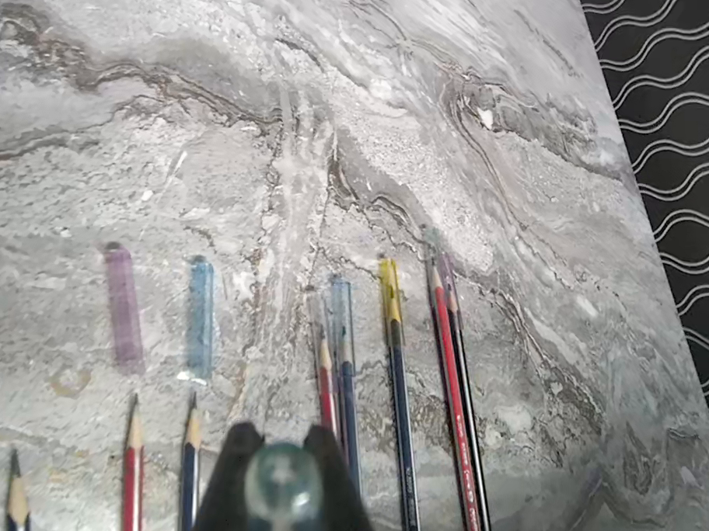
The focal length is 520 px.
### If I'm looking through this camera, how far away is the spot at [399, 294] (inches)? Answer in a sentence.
Looking through the camera, the spot at [399, 294] is about 12.9 in away.

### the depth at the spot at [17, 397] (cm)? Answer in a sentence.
The range from the camera to the spot at [17, 397] is 18.1 cm.

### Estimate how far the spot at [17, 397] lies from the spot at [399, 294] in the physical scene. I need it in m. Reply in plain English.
Straight-line distance, the spot at [399, 294] to the spot at [17, 397]: 0.208 m.

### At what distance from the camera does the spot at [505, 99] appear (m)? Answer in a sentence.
Measured from the camera, the spot at [505, 99] is 0.473 m away.

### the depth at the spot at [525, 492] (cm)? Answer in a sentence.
The depth of the spot at [525, 492] is 37.6 cm.

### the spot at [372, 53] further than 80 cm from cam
no

